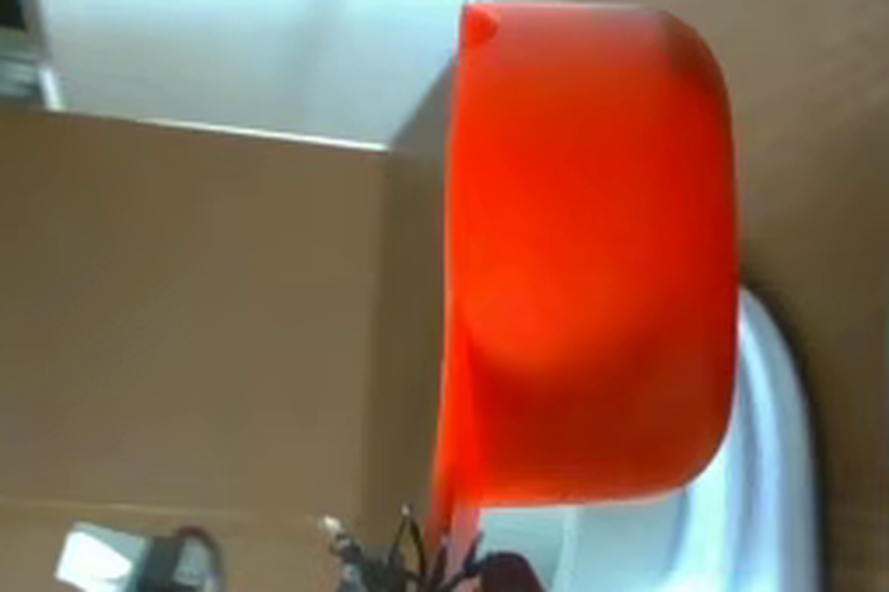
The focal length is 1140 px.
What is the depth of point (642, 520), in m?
0.39
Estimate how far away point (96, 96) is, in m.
1.20
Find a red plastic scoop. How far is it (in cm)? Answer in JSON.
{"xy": [593, 194], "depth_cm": 11.7}
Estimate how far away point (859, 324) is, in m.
0.38
